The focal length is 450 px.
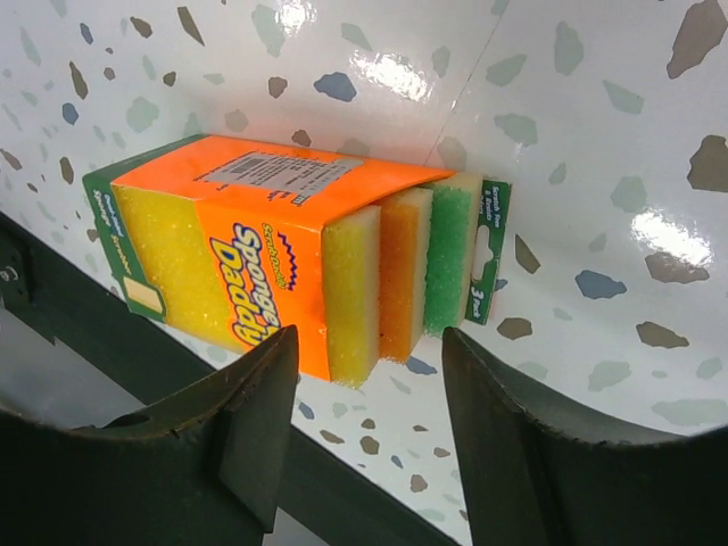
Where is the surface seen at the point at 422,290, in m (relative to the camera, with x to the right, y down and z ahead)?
(0.020, 0.004, 0.182)

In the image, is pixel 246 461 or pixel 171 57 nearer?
pixel 246 461

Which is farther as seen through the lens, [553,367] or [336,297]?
[553,367]

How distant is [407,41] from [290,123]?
0.217 feet

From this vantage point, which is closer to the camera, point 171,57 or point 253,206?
point 253,206

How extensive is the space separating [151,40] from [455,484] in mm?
300

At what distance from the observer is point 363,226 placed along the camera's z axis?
144 mm

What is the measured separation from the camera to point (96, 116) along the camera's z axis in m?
0.258

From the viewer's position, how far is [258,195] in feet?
0.517

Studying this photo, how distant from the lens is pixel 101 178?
177 millimetres

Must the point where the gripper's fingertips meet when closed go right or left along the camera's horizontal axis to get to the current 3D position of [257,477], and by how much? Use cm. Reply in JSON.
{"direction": "left", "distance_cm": 2.3}

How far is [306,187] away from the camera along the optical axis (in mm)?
162

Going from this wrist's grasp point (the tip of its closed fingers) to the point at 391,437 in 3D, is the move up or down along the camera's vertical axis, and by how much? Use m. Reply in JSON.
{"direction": "down", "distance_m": 0.083}

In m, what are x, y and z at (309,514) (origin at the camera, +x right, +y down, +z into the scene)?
(-0.053, 0.198, 0.375)

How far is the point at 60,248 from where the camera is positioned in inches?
13.79

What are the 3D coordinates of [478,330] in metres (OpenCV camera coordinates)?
(0.051, 0.024, 0.216)

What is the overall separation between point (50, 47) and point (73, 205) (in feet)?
0.350

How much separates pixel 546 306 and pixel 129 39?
23.8 centimetres

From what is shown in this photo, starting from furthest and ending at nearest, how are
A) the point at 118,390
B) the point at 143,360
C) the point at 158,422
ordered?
the point at 118,390 → the point at 143,360 → the point at 158,422

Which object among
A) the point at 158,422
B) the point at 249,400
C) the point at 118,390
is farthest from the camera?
the point at 118,390

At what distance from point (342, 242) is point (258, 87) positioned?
0.345 ft

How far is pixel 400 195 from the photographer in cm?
16.0

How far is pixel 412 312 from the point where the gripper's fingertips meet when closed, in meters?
0.032

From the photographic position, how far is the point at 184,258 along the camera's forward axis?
17.7cm

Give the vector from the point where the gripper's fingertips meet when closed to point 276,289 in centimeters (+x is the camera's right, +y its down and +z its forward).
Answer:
(-3.3, -1.4, 1.2)

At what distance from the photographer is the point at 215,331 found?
7.60 inches

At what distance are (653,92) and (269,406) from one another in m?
0.150
